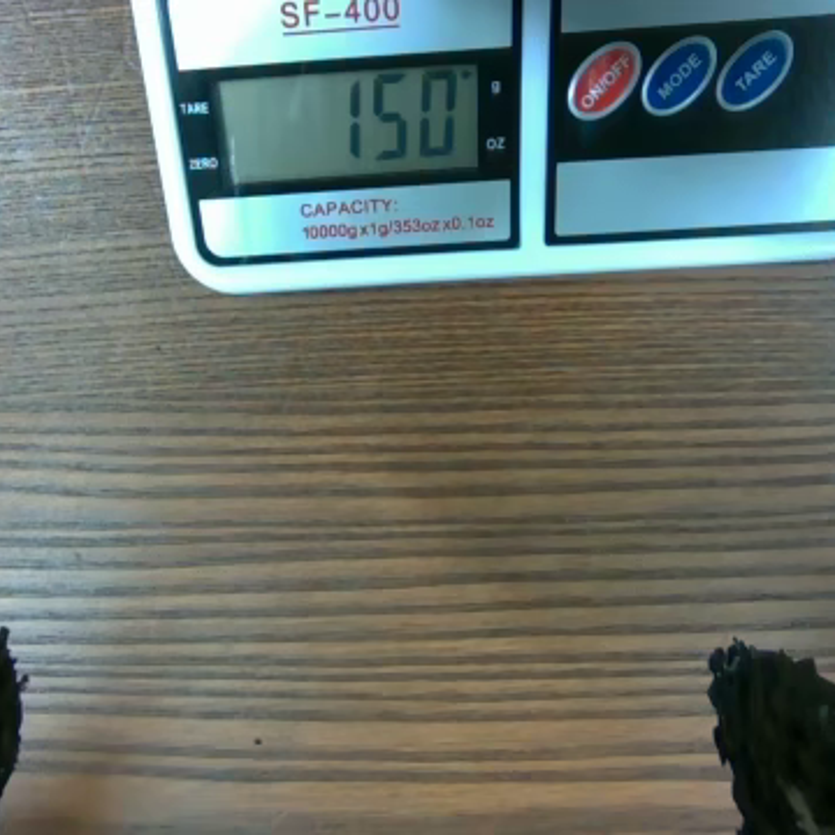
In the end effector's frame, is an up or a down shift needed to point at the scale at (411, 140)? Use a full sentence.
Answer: To aim directly at the scale at (411, 140), the end effector must shift, in its own frame, up.
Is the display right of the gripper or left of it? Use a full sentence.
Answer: Relative to the end effector, the display falls on the left.
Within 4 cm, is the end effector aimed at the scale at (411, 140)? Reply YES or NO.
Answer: NO
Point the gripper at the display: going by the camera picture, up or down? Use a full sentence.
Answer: In image space, the end effector points at the display after moving up.
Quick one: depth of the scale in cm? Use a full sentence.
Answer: The camera's distance to the scale comes out to 15.1 cm.
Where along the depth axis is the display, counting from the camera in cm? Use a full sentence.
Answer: Relative to the camera, the display sits at a depth of 15.0 cm.
